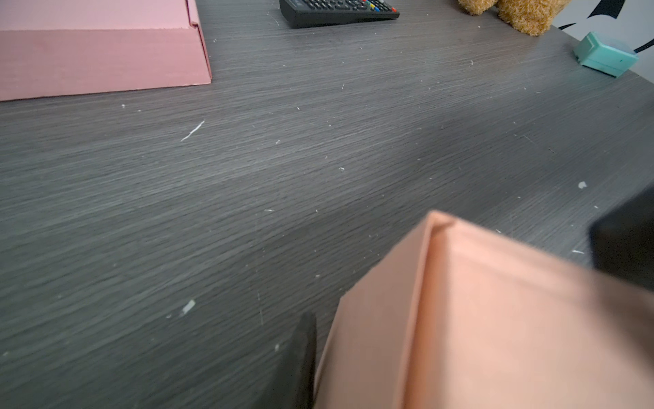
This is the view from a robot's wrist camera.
> Can you work out the 3D position of the black remote relative to the camera? Please use x right, y forward, z up and give the numbers in cm.
(-3.4, 25.8, 19.2)
